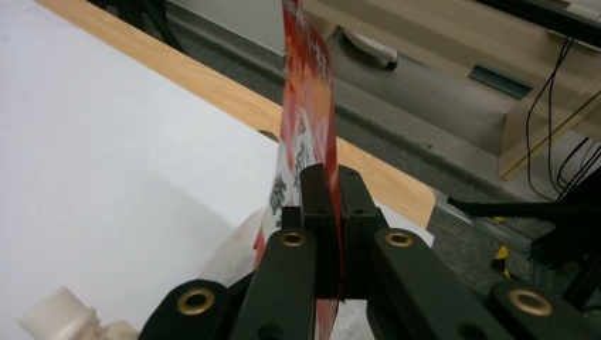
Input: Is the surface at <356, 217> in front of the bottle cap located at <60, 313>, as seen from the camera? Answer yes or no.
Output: Yes
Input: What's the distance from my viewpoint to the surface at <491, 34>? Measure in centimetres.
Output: 107.9 cm from the camera.
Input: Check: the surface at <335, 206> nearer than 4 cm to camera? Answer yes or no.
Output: No
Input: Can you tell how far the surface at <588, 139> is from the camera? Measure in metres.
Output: I'd say 1.205 m.
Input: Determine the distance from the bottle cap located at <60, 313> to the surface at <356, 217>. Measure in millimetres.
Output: 118 mm
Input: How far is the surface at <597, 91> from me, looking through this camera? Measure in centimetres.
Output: About 101.5 cm.
